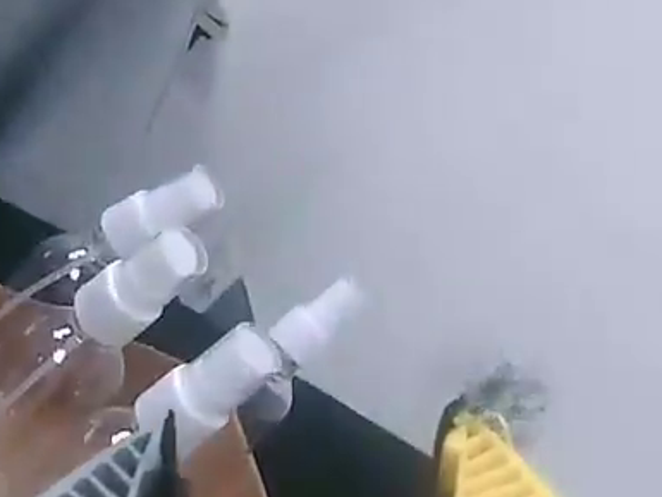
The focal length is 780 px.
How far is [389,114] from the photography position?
1265 mm

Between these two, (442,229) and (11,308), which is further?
(442,229)

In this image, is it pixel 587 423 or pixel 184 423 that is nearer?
pixel 184 423

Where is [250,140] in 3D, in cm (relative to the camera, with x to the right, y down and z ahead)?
(-15.4, -20.5, 149.0)

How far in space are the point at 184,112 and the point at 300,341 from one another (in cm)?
140.8

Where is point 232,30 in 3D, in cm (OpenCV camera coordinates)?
(-20.3, -44.8, 163.2)

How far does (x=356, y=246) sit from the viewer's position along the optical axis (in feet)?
4.06

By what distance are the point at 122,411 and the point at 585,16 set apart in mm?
971

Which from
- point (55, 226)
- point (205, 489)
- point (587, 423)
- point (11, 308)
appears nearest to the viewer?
point (11, 308)

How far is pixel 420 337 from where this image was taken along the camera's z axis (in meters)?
1.10

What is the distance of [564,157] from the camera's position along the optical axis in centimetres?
103.0

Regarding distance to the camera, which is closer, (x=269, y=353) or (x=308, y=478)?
(x=269, y=353)

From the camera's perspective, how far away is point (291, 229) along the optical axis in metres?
1.34

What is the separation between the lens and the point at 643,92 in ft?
3.20

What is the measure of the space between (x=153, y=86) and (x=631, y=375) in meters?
0.62

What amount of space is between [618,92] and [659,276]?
237 millimetres

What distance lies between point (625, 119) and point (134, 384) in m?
0.81

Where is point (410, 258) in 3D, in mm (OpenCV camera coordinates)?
(115, 16, 1160)

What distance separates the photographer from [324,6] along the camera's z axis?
57.00 inches

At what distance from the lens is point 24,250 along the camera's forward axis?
0.45 m

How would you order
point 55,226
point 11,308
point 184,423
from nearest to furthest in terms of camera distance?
point 184,423 < point 11,308 < point 55,226

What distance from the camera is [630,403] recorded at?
2.920ft

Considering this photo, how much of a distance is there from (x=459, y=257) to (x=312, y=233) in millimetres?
298
